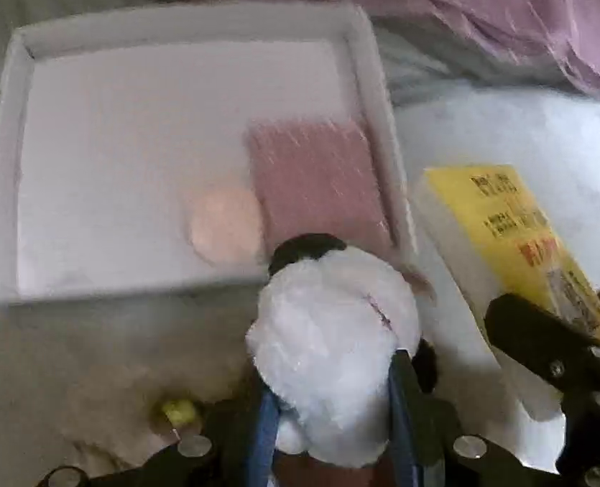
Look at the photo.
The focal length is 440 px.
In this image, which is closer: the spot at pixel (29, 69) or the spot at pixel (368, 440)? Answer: the spot at pixel (368, 440)
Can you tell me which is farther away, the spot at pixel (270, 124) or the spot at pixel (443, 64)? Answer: the spot at pixel (443, 64)
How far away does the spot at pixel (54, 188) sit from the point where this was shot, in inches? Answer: 10.5 inches
